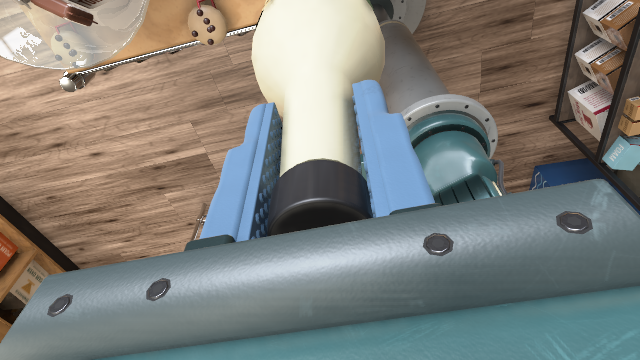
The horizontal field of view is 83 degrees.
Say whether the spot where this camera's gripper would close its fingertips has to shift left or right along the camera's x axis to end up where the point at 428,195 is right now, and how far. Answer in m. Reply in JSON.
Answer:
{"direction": "right", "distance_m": 0.026}

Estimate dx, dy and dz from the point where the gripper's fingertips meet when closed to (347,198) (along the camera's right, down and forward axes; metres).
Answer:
(0.008, 0.032, -0.057)

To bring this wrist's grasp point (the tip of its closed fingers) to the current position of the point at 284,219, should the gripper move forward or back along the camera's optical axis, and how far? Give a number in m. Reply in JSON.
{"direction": "back", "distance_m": 0.055}

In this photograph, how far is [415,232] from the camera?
0.062 metres

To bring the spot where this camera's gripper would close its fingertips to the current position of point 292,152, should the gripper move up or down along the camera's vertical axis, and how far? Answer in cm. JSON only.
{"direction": "down", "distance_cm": 1.9}

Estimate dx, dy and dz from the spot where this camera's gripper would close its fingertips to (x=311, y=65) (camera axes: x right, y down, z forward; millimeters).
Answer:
(-3, -22, 5)

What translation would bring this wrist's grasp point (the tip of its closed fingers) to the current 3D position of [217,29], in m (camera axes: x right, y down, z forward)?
(-0.124, -0.156, 0.291)

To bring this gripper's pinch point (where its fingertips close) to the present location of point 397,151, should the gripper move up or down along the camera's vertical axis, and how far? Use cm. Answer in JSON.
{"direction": "down", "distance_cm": 1.9}

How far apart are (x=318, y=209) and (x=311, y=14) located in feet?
0.360

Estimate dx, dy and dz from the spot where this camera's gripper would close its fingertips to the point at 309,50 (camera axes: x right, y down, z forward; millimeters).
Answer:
(-4, -29, 8)

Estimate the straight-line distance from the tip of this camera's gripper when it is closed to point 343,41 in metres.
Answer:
0.038

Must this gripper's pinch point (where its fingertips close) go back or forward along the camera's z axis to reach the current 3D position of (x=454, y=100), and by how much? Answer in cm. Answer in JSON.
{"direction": "forward", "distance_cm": 36.0}

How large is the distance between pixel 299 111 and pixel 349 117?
0.018m

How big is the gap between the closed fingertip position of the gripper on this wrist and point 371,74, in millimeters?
43

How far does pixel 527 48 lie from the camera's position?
138.8 centimetres

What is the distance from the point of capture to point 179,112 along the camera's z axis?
1539 mm

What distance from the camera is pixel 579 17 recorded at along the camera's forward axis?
4.142 feet

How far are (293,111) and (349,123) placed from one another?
2.2cm

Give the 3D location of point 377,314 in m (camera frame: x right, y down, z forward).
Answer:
(0.008, 0.020, 0.053)

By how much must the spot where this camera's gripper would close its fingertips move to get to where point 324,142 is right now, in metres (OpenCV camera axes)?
(0.002, 0.016, -0.037)
